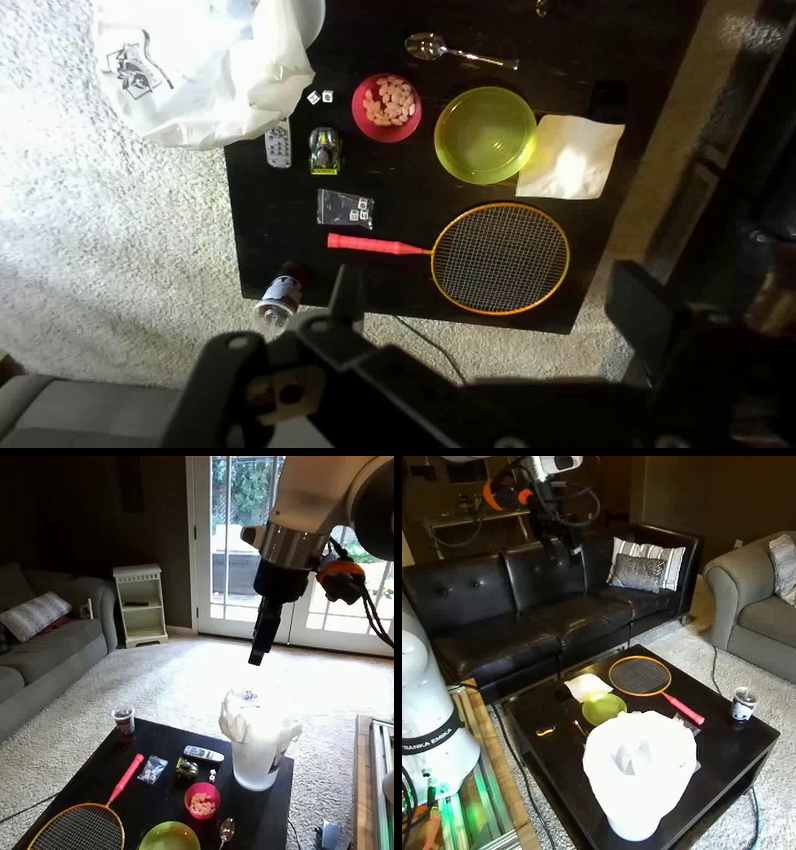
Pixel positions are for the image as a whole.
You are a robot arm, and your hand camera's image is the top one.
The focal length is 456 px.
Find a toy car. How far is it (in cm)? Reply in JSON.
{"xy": [324, 151], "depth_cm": 84.9}
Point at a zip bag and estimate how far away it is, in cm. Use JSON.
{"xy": [343, 209], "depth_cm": 94.8}
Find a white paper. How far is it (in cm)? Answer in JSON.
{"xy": [571, 159], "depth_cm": 86.6}
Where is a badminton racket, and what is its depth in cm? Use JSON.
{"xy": [501, 257], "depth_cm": 100.3}
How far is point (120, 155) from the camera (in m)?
1.38
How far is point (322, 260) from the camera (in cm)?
102.6
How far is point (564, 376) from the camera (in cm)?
174.9
